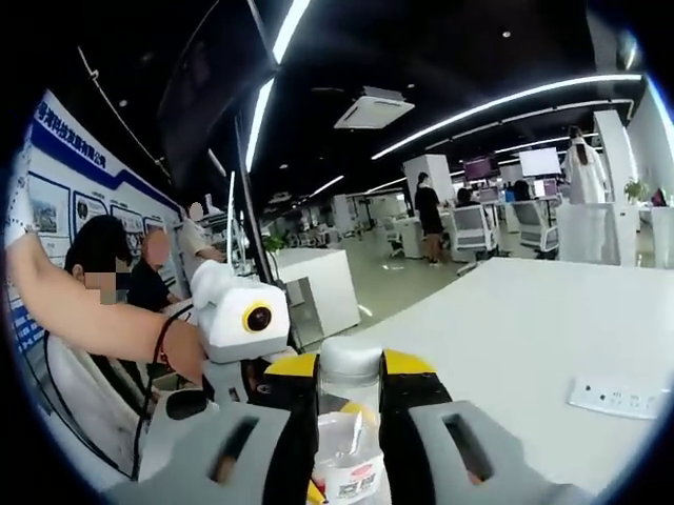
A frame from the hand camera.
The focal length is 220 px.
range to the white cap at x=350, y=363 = 4 inches
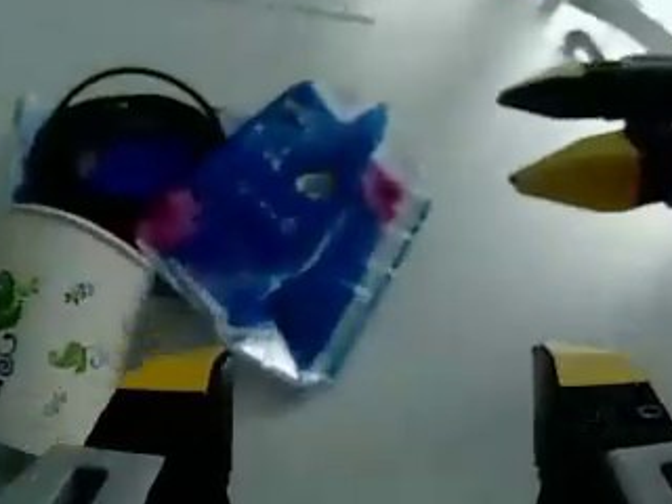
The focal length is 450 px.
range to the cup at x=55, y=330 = 5 inches
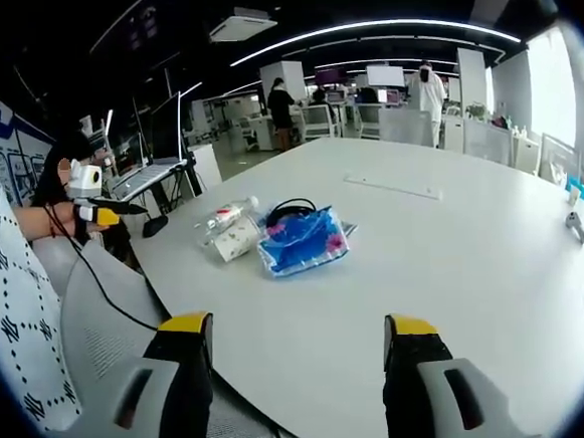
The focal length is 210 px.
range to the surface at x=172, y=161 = 26 inches
